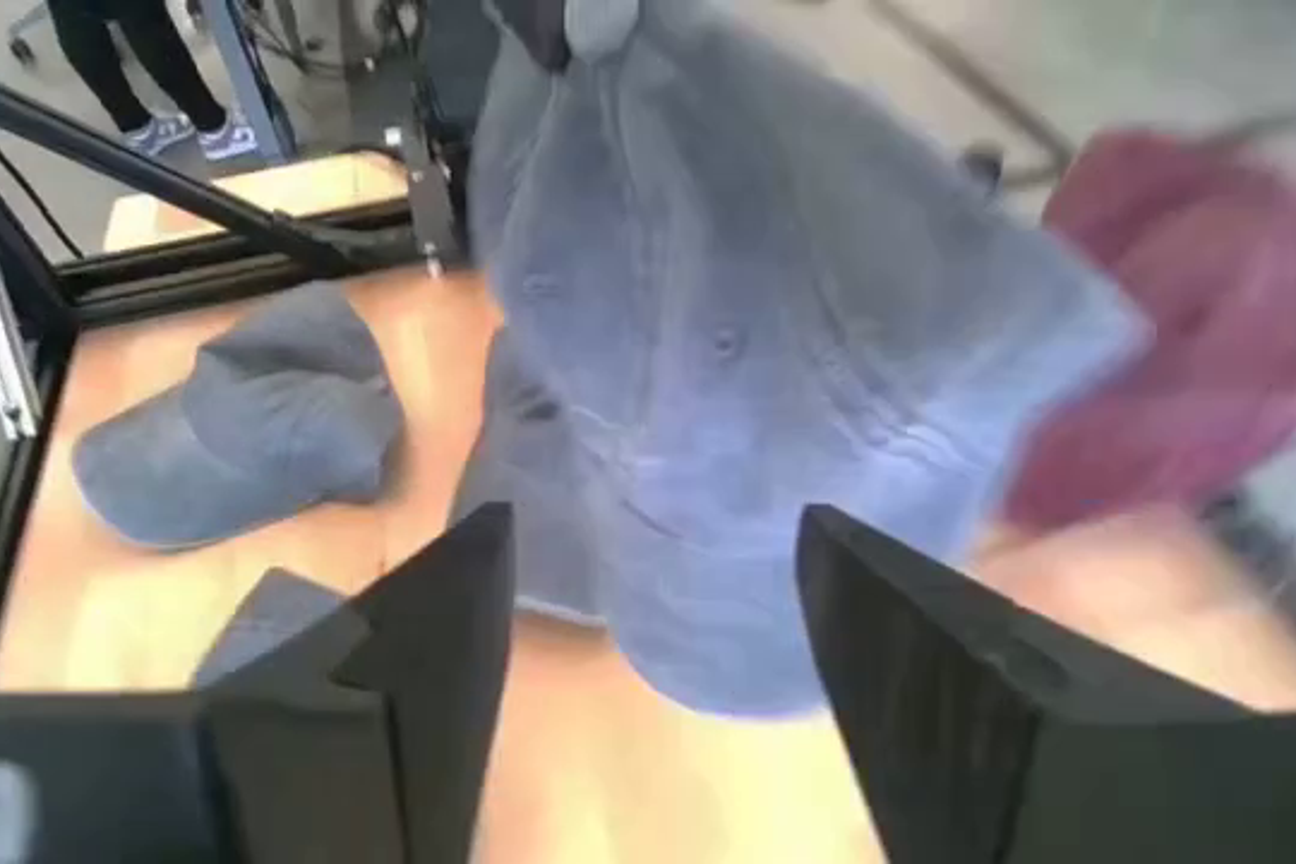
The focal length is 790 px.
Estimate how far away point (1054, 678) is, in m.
0.063
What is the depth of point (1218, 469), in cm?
40.2
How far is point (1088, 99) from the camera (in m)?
2.371
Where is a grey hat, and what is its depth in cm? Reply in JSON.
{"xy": [258, 442], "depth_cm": 48.3}
